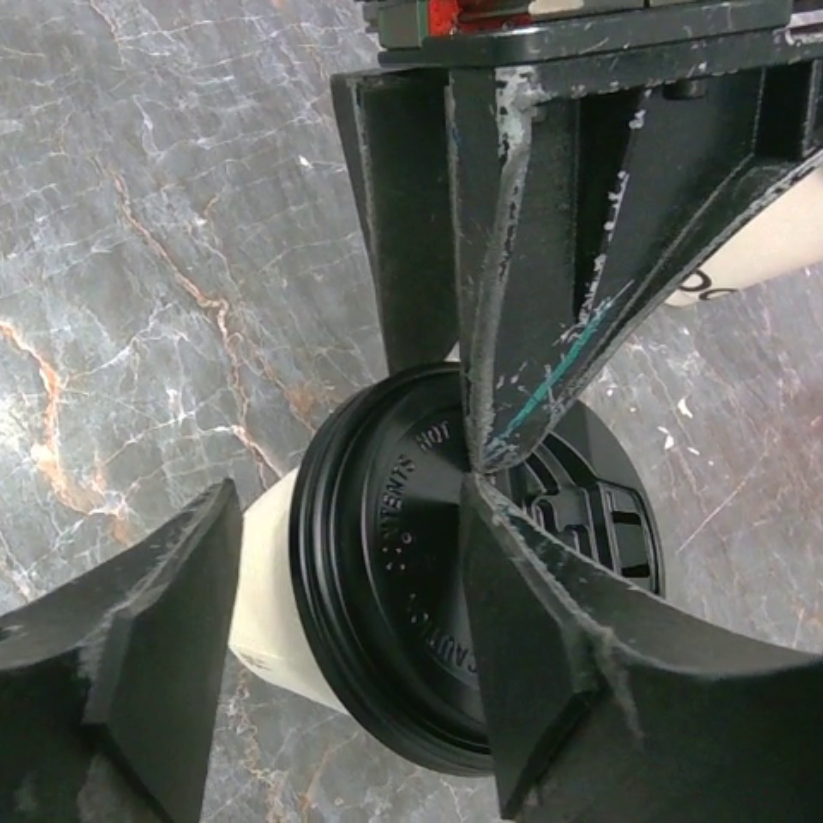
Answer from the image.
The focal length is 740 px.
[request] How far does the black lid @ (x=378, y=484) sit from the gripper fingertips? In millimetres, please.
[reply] 7 millimetres.
